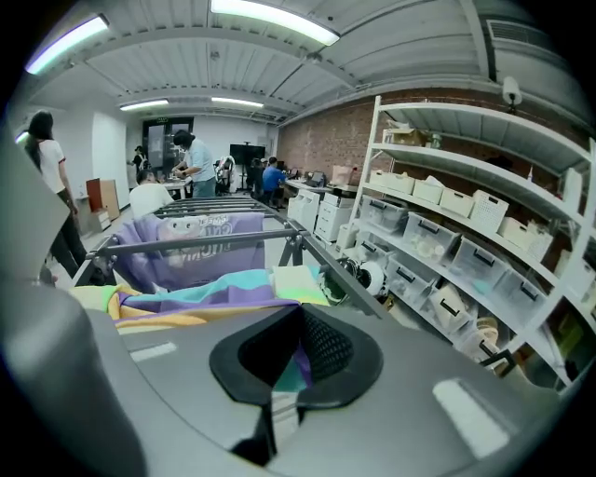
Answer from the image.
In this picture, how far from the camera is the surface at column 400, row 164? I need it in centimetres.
Estimated at 145.2 cm.
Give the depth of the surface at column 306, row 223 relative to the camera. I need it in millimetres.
Approximately 2259 mm.
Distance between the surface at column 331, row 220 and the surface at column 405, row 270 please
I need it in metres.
Around 1.238 m.
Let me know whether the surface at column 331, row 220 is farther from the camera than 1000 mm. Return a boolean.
true
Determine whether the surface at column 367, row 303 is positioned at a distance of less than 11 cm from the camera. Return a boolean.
false
